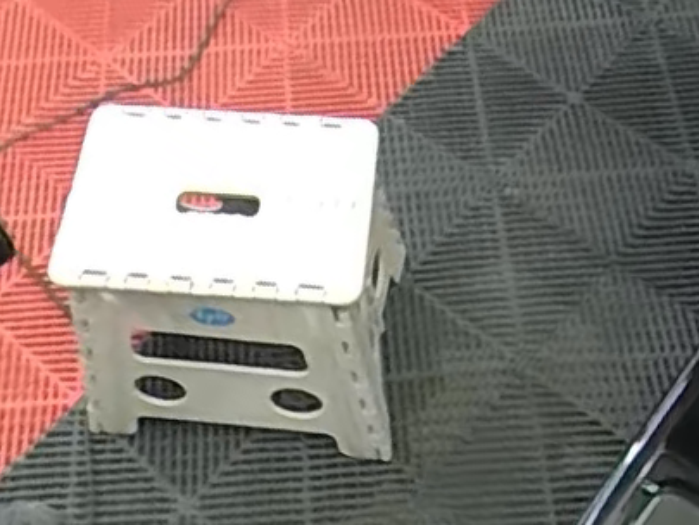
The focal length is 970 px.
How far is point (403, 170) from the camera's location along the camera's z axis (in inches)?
52.66

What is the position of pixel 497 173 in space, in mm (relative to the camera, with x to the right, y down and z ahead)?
(204, -122, 1335)

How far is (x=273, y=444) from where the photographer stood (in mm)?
1152

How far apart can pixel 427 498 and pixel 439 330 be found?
0.212 metres

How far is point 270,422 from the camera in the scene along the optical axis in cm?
110.9

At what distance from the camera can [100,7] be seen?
148.0cm

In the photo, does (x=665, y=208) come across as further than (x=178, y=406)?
Yes

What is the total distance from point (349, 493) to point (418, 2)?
76.3 cm

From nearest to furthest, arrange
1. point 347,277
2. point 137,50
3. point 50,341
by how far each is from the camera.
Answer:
1. point 347,277
2. point 50,341
3. point 137,50

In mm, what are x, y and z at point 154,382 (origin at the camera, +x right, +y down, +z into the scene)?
(-215, 132, 1067)

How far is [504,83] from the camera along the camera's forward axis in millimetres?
1429

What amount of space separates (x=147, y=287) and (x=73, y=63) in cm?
65.9

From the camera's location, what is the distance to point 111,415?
1114 millimetres

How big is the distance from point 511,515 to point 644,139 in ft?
1.906

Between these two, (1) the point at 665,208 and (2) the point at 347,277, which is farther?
(1) the point at 665,208

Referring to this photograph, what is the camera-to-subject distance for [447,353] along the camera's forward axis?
120.9 cm

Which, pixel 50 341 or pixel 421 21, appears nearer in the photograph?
pixel 50 341

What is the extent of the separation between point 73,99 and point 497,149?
2.036 ft

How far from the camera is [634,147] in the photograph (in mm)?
1370

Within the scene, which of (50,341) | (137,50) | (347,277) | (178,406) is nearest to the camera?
(347,277)

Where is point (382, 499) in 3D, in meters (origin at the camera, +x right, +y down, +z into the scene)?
(0.038, 0.276, 1.128)

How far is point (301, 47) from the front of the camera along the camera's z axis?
146.4 cm

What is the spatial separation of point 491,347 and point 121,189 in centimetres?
49.9
